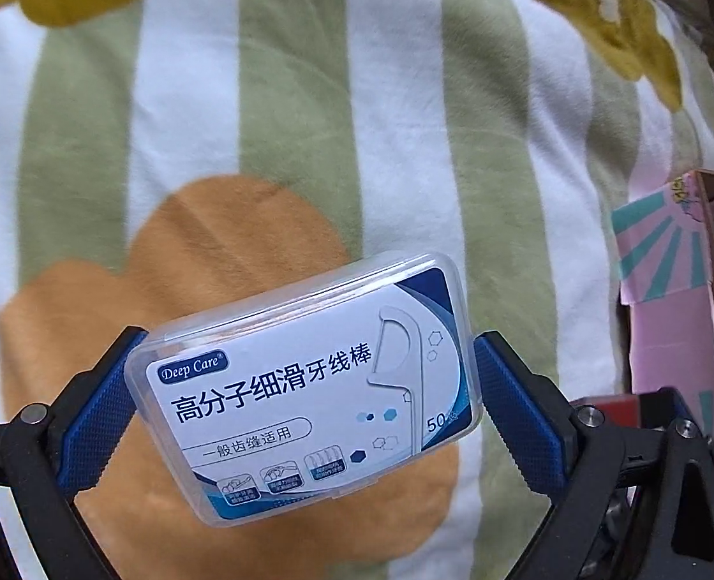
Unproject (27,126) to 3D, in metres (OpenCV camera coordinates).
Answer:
(-0.194, -0.088, 0.154)

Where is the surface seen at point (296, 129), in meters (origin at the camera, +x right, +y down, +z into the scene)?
(-0.034, -0.093, 0.211)

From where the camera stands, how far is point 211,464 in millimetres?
89

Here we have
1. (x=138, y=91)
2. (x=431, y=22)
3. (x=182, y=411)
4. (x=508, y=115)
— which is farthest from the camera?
(x=508, y=115)

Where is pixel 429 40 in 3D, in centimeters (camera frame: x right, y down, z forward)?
(5.4, -16.6, 22.5)

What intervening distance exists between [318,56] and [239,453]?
0.22 m

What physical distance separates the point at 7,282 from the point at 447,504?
299 mm

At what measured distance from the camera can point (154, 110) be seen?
0.18 meters

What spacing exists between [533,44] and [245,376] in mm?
301

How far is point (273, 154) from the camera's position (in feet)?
0.68

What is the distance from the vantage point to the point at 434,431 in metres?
0.10

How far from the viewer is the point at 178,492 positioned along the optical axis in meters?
0.19

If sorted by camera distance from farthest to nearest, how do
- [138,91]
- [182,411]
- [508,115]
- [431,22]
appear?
[508,115] → [431,22] → [138,91] → [182,411]

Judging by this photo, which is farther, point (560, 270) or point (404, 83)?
point (560, 270)

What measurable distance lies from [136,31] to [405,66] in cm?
17.8

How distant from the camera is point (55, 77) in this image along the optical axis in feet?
0.52

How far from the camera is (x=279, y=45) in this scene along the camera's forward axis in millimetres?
204

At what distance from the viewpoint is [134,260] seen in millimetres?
186

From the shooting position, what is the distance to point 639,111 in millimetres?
270

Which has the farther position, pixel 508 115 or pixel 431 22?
pixel 508 115

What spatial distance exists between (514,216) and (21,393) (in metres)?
0.33

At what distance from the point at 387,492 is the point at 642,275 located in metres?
0.26

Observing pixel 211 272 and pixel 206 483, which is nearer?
pixel 206 483
